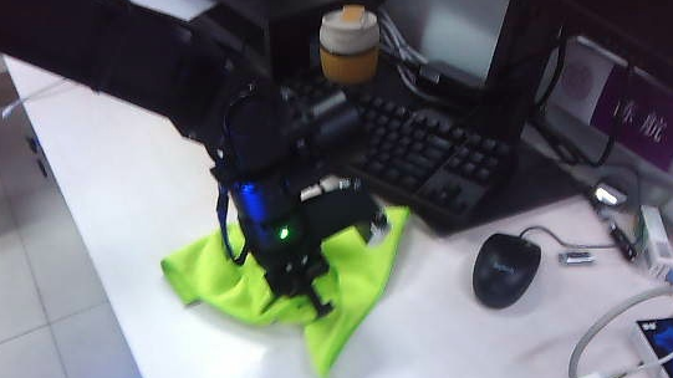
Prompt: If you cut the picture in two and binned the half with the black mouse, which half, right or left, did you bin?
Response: right

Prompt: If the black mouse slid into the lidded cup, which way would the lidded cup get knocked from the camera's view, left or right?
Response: left

